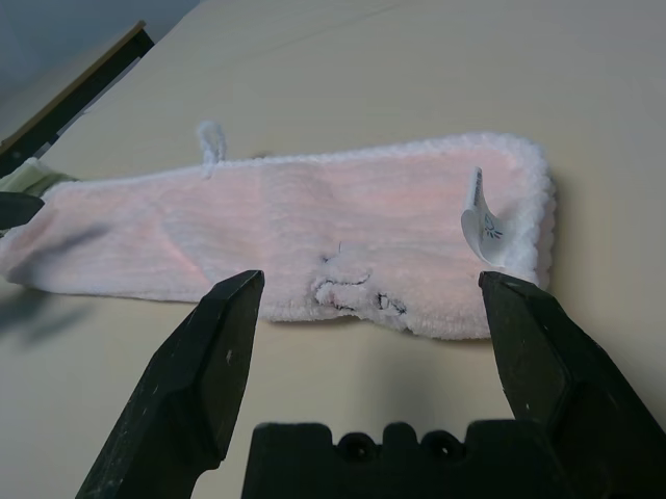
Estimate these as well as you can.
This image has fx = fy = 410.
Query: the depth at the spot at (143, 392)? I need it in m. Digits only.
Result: 0.076
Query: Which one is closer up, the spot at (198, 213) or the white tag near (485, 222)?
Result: white tag near (485, 222)
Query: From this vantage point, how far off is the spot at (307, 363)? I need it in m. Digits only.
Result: 0.180
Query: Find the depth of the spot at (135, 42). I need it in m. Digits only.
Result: 1.212
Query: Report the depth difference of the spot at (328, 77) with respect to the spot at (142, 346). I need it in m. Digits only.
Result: 0.150
